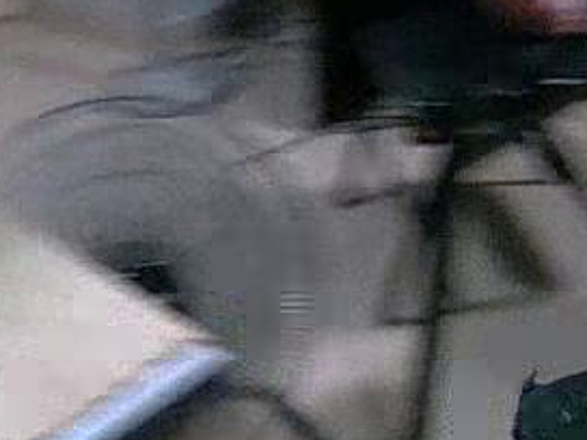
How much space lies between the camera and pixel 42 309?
0.33 metres

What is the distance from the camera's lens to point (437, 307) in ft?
2.88

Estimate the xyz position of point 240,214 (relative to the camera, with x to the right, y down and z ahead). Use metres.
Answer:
(-0.057, -0.005, 0.928)

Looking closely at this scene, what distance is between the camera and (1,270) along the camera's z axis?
35.6 centimetres

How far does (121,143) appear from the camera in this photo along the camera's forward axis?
89.9cm

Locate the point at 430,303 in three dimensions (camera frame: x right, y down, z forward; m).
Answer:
(0.131, 0.083, 0.874)

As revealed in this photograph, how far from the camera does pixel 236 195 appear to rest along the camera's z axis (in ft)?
3.05

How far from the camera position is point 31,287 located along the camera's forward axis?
343 mm

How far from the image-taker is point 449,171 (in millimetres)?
830

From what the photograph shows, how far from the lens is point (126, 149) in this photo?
0.90 meters

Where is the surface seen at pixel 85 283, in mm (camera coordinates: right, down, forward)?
(-84, 25, 344)

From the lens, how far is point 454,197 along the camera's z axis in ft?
2.75
